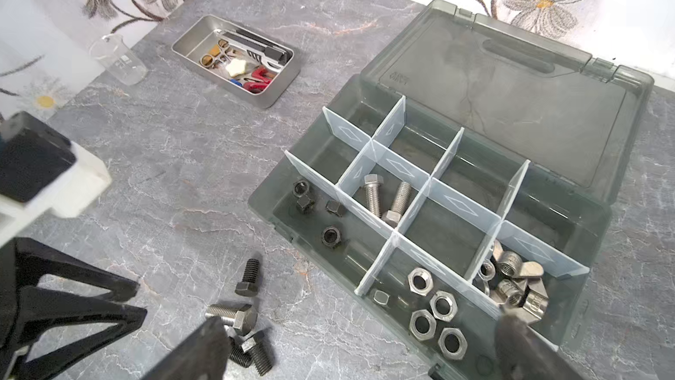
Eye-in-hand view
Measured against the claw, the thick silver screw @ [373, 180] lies right.
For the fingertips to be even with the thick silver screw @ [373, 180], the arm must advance 8.8 in.
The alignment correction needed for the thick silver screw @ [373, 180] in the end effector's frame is 0.7 in to the right and 2.7 in down.
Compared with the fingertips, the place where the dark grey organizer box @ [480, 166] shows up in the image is higher.
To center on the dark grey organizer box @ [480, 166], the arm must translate right.
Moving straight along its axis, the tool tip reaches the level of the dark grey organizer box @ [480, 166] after 9.5 in.
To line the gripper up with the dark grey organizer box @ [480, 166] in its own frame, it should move 5.6 in to the right and 2.4 in down.
